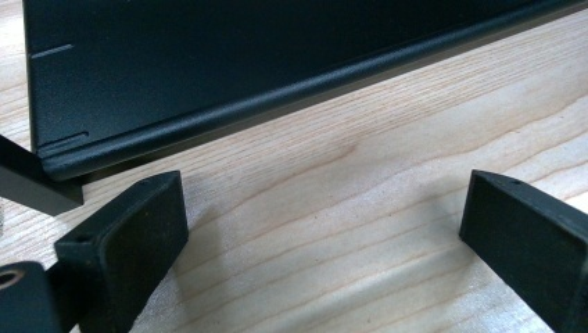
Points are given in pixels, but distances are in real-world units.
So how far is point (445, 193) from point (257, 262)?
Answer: About 8.5 cm, straight-line.
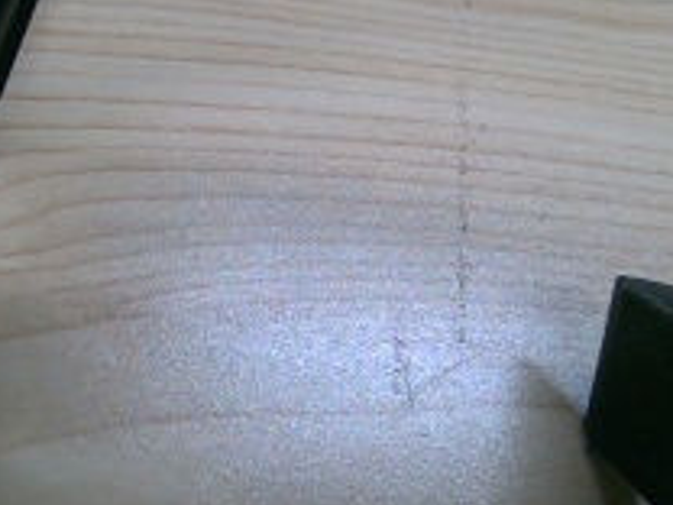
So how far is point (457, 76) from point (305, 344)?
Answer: About 7.4 cm, straight-line.
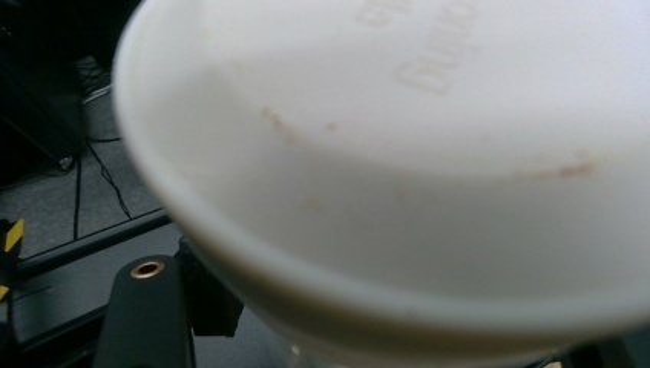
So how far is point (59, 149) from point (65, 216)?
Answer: About 34.1 cm, straight-line.
